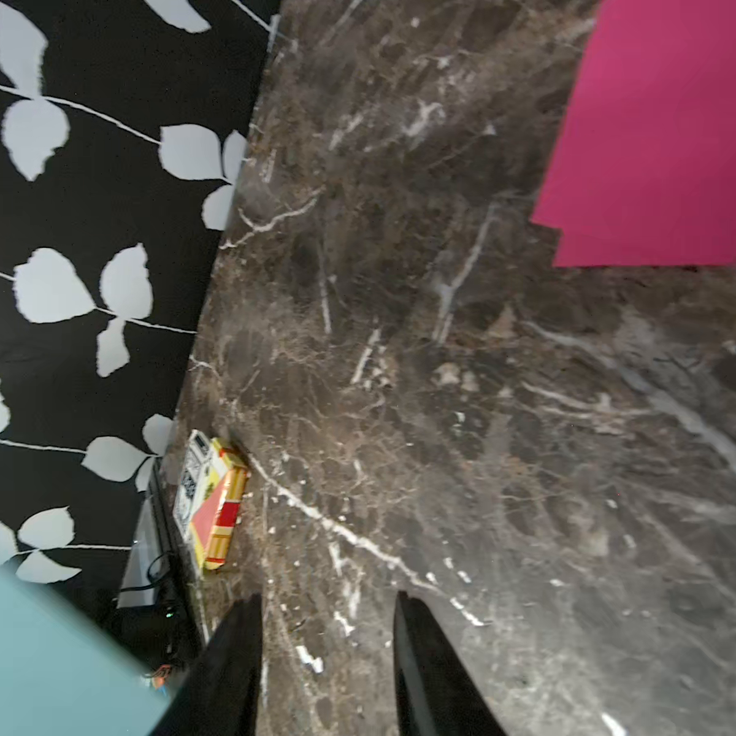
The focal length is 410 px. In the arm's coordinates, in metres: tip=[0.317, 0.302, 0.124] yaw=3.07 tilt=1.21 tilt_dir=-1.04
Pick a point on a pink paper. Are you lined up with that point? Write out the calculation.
Pink paper: at (692, 70)
Going straight down, the gripper lands at: (572, 601)
Offset right in the image ≈ 0.084 m
Offset up in the image ≈ 0.158 m
Image right, in the arm's axes = (cos(yaw), sin(yaw)) = (cos(3.07), sin(3.07)) = (-0.997, 0.072)
Image up, in the arm's axes = (-sin(yaw), cos(yaw)) = (-0.072, -0.997)
Move = offset right × image right + offset up × image up = 0.084 × (-0.997, 0.072) + 0.158 × (-0.072, -0.997) = (-0.095, -0.151) m
Goal = tip + move = (0.317, 0.302) + (-0.095, -0.151) = (0.222, 0.151) m
Distance to move = √((-0.095)² + (-0.151)²) = 0.178 m
Lined up (within 0.02 m)? 0.178 ≥ 0.02, so no
